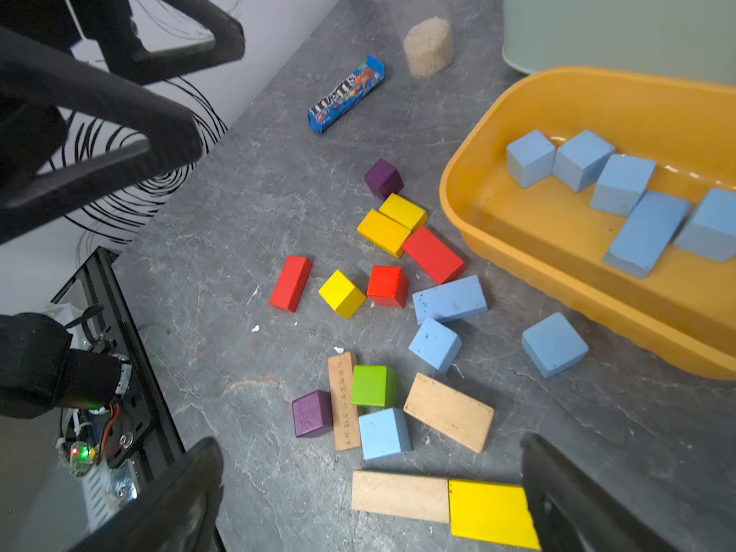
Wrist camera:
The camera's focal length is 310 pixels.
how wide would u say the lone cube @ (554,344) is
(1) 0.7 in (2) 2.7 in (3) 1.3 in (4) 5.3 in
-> 3
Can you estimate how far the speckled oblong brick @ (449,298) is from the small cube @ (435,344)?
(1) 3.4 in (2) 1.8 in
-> 2
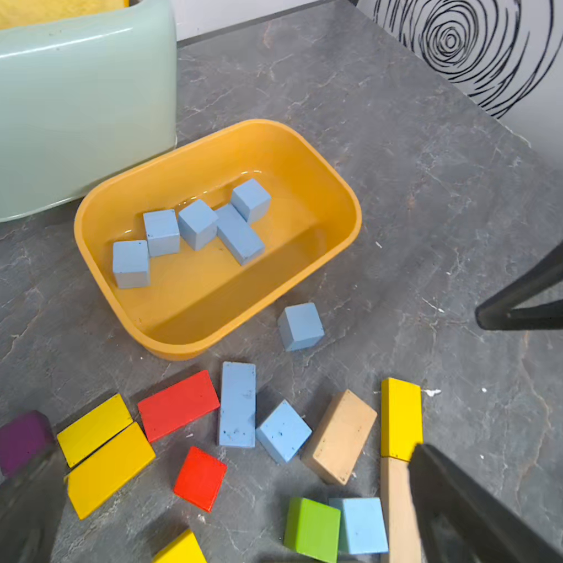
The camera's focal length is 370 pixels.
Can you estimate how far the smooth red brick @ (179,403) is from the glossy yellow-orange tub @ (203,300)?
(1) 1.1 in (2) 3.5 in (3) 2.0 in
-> 2
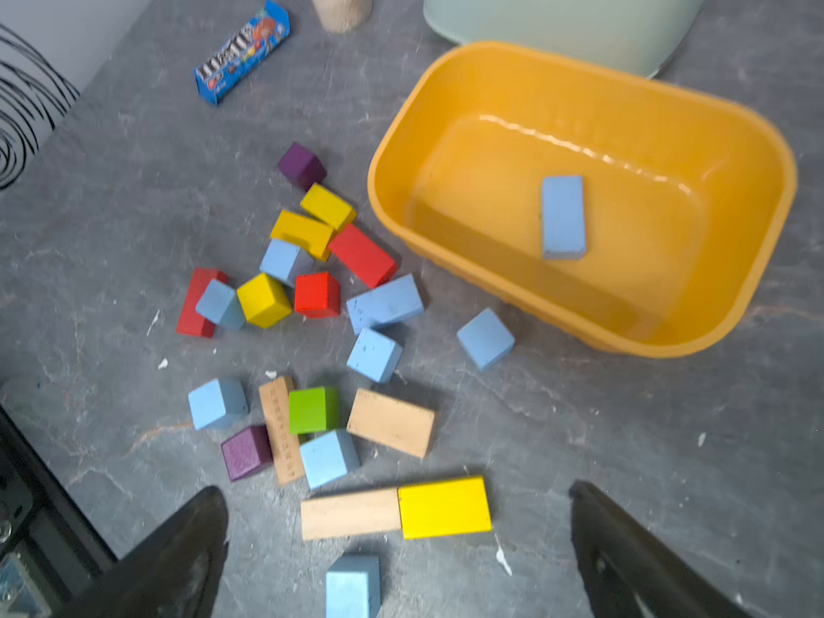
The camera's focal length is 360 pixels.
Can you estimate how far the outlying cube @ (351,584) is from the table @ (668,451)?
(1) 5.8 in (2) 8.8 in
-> 2
